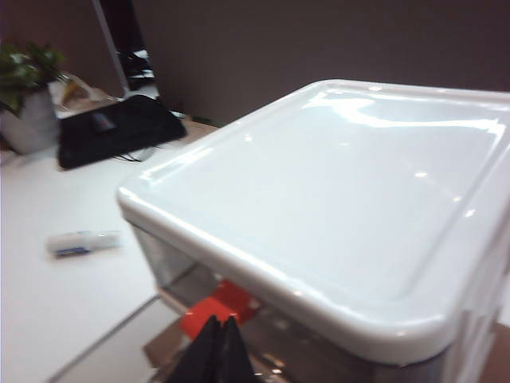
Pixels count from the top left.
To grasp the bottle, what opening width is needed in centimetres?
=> Around 3.0 cm across.
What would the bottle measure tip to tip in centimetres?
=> Maybe 10.2 cm.
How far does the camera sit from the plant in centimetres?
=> The camera is 80.7 cm from the plant.
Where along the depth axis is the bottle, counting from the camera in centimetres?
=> Somewhere near 52.5 cm.
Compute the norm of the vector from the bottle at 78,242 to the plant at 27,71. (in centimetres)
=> Around 50.9 cm, point to point.
